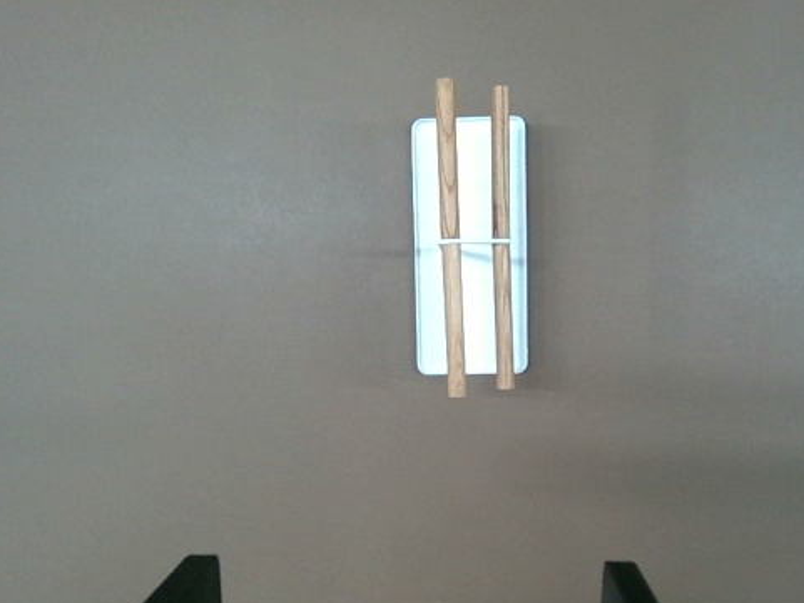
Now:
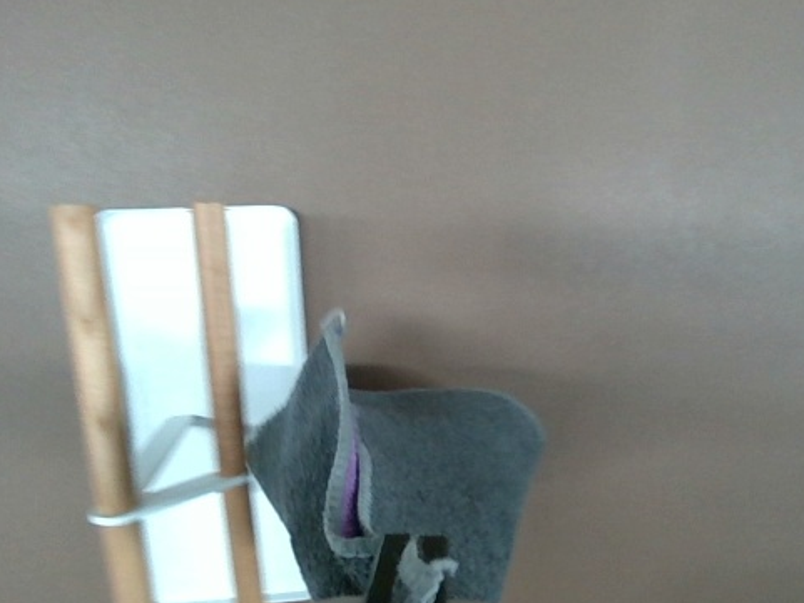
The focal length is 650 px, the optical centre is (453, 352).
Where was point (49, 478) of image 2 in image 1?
[369, 283]
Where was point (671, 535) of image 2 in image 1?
[773, 352]
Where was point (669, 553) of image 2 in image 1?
[772, 366]
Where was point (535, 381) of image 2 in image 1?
[674, 234]
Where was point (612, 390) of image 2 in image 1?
[728, 242]
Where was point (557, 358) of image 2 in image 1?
[689, 218]
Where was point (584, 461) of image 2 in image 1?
[708, 293]
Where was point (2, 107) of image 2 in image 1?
[368, 64]
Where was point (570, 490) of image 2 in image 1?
[698, 313]
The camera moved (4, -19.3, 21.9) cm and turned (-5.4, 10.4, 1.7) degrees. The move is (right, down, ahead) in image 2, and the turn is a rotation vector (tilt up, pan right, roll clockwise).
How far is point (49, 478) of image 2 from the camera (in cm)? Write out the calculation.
Same point in image 1: (369, 283)
Lens distortion: small
With the camera's turn undone = (369, 283) rotated by (5.4, -10.4, -1.7) degrees = (239, 220)
Shift in y = 220 − 478 = -258 px
Pixels from centre = 220 − 352 = -132 px
Depth = (focal length × move down − pixels from centre × move ahead) ÷ shift = (650 × (-19.3) − (-132) × 21.9) ÷ (-258) = (-12545 − (-2890.8)) ÷ (-258) = -9654.2 ÷ (-258) = 37.4 cm
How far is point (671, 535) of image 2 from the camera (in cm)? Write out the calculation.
Same point in image 1: (773, 352)
Lens distortion: small
With the camera's turn undone = (773, 352) rotated by (5.4, -10.4, -1.7) degrees = (637, 285)
Shift in y = 285 − 535 = -250 px
Pixels from centre = 285 − 352 = -67 px
Depth = (focal length × move down − pixels from centre × move ahead) ÷ shift = (650 × (-19.3) − (-67) × 21.9) ÷ (-250) = (-12545 − (-1467.3)) ÷ (-250) = -11077.7 ÷ (-250) = 44.3 cm
